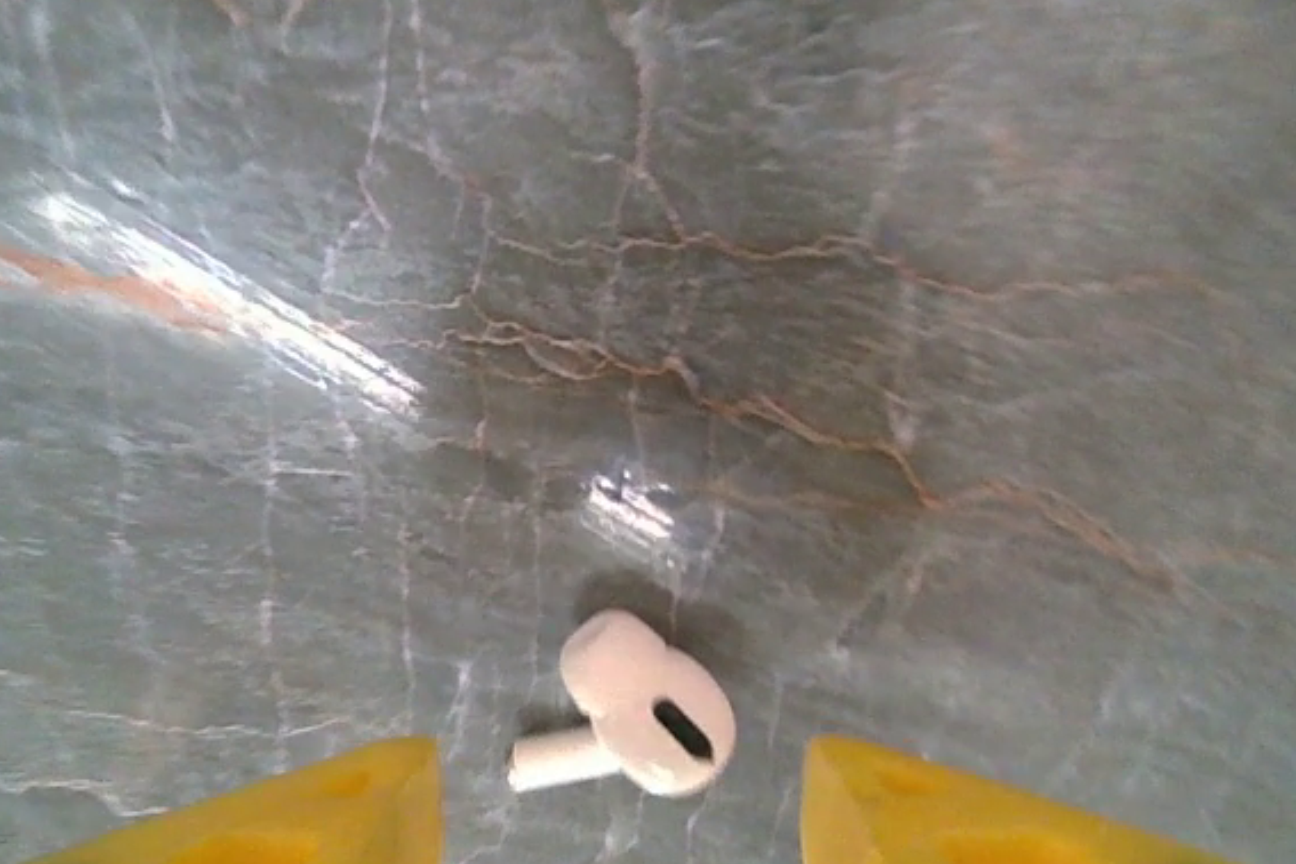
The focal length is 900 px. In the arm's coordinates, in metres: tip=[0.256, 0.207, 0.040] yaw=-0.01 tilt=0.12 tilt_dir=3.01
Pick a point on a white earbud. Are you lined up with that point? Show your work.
White earbud: pixel (664, 730)
Spot straight below the gripper: (633, 707)
Error right in the image ≈ 0.003 m
Error up in the image ≈ -0.002 m
Image right, in the arm's axes = (cos(yaw), sin(yaw)) = (cos(-0.01), sin(-0.01)) = (1.000, -0.010)
Image up, in the arm's axes = (-sin(yaw), cos(yaw)) = (0.010, 1.000)
Move = error right · image right + error up · image up = 0.003 · (1.000, -0.010) + (-0.002) · (0.010, 1.000) = (0.003, -0.002) m
Goal = tip + move = (0.256, 0.207) + (0.003, -0.002) = (0.259, 0.205) m
Distance to move = √(0.003² + (-0.002)²) = 0.004 m
Lined up (within 0.02 m)? 0.004 < 0.02, so yes
